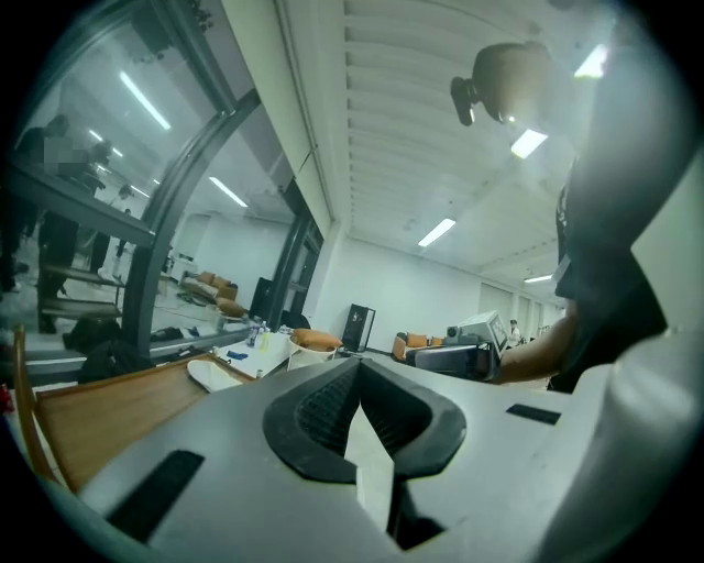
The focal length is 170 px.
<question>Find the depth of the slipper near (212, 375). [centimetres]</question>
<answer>39</answer>
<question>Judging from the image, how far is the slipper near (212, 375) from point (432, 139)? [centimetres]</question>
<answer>240</answer>
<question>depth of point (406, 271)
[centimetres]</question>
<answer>411</answer>
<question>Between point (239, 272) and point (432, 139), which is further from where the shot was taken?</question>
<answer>point (239, 272)</answer>
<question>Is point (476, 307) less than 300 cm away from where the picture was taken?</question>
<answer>No.</answer>
